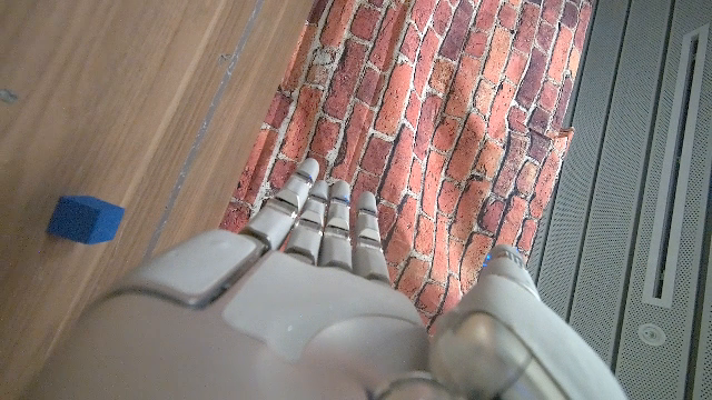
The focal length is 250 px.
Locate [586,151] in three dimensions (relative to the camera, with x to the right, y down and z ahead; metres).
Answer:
(1.287, -0.300, 1.405)

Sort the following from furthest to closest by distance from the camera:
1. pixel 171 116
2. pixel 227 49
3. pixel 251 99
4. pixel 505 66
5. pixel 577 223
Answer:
pixel 577 223, pixel 505 66, pixel 251 99, pixel 227 49, pixel 171 116

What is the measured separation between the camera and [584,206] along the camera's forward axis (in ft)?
4.324

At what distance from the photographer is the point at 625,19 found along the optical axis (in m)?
1.473

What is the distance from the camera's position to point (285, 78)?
0.640 m

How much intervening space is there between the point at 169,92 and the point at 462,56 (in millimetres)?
756

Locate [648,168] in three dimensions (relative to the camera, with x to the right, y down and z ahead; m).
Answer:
(1.313, -0.170, 1.129)

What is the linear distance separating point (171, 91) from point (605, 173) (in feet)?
5.863

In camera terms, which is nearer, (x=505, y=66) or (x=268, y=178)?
(x=268, y=178)

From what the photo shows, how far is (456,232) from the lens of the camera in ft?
2.452

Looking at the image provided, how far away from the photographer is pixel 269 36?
438 mm

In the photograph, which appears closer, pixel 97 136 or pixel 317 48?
pixel 97 136

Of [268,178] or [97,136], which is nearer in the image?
[97,136]

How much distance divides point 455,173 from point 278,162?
50.0 cm

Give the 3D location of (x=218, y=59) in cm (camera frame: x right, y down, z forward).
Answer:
(-17.4, -16.9, 30.3)

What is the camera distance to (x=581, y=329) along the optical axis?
115.0 centimetres

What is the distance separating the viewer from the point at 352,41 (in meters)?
0.637

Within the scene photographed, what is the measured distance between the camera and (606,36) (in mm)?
1536

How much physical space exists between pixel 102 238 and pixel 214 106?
211mm

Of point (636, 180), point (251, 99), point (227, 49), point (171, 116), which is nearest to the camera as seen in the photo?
point (171, 116)

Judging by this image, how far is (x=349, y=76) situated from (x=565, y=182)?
4.882 ft

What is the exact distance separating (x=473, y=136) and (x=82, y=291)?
0.792 m

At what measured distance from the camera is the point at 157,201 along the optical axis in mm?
286
